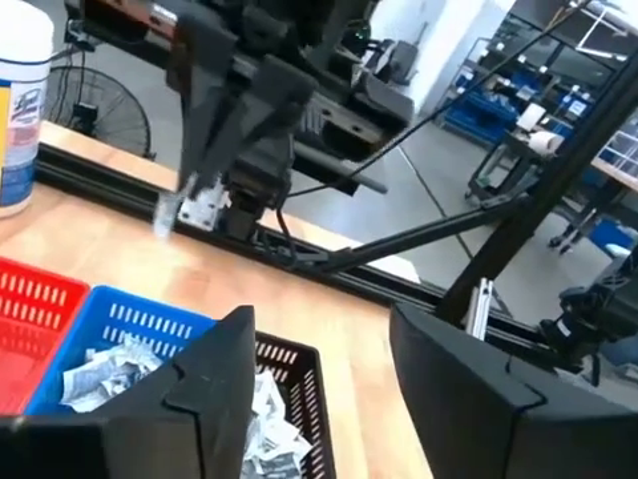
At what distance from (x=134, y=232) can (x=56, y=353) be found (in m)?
0.27

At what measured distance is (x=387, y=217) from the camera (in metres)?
3.31

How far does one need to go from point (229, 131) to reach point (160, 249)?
369 millimetres

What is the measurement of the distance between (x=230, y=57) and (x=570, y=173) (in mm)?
517

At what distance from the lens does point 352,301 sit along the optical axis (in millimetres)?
641

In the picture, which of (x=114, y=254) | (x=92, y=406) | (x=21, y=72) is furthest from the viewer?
(x=114, y=254)

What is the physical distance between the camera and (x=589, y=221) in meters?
3.99

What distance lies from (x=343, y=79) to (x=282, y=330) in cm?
34.3

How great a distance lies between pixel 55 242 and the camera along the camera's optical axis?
0.46 meters

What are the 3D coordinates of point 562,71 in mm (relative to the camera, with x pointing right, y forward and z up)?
(2714, 5066, 1881)

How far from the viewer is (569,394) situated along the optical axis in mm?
64

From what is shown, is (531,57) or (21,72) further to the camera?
(531,57)

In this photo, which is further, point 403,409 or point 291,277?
point 291,277

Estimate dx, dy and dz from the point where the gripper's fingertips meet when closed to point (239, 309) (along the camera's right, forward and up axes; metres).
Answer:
(-0.019, -0.007, 0.003)

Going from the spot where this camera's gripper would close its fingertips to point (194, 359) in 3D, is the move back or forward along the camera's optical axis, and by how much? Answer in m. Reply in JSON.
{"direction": "back", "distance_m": 0.037}

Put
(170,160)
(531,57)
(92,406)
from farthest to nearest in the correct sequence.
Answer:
(531,57)
(170,160)
(92,406)

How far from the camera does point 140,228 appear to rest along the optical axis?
549 millimetres

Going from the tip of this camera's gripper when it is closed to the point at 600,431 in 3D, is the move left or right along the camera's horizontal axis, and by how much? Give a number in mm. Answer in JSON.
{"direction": "right", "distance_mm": 29}

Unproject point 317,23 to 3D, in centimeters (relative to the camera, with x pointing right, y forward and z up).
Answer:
(-0.1, 22.2, 11.1)

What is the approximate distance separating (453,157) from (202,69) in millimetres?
5463

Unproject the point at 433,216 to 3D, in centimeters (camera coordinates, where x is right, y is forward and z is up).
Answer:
(97.4, 380.0, 19.8)

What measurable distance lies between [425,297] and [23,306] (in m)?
0.57

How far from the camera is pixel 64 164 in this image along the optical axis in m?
0.56

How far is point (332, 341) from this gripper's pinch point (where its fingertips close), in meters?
0.45

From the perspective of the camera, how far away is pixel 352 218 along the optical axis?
9.937 ft

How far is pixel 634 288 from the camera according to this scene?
699 mm
